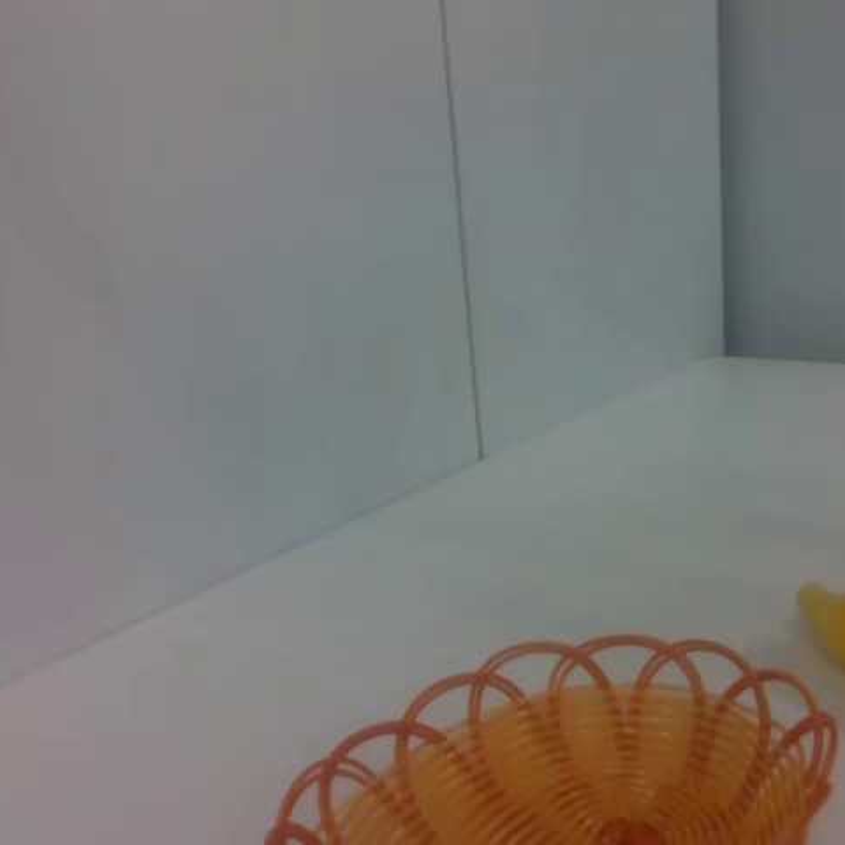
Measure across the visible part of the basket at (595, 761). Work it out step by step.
Physical span ≈ 13.6 cm
Edges: (347, 740), (835, 740)
Span in the image = 835 - 347 = 488 px
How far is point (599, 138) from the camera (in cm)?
77.8
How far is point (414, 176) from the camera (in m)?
0.633
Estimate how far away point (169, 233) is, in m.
0.508
